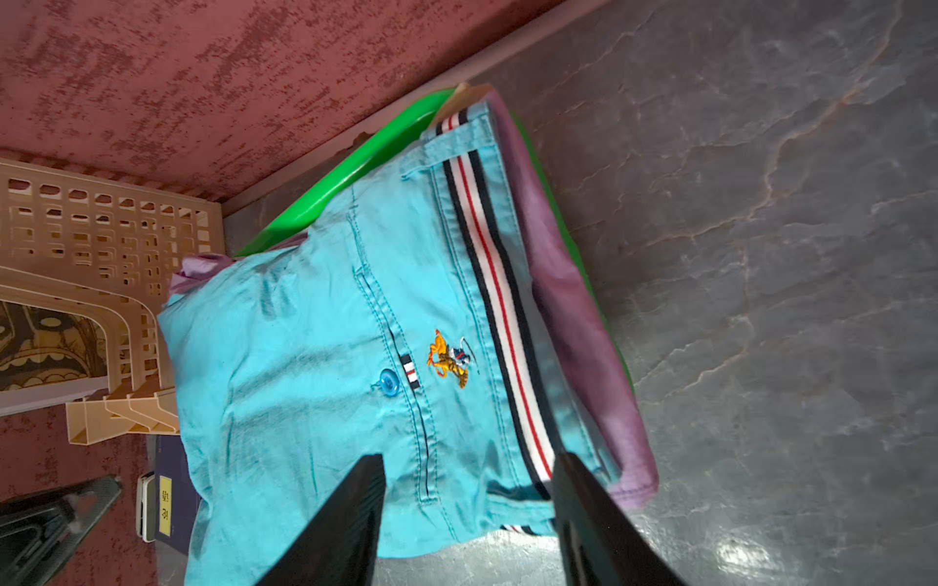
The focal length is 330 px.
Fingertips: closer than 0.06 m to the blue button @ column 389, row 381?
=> No.
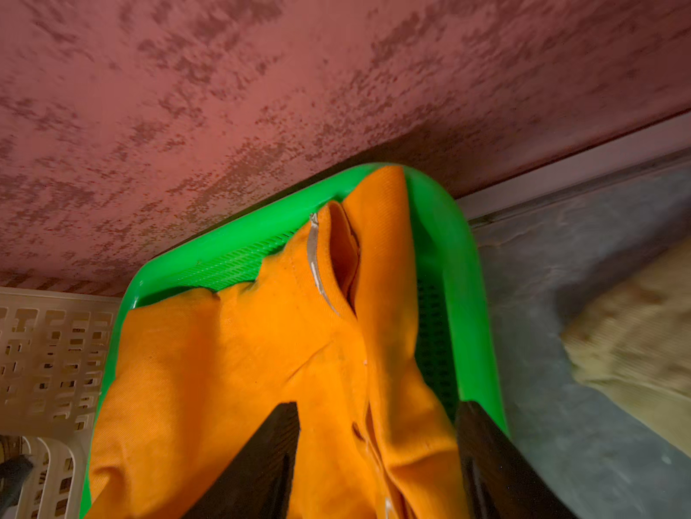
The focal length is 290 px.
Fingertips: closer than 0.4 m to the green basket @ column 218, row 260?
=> Yes.
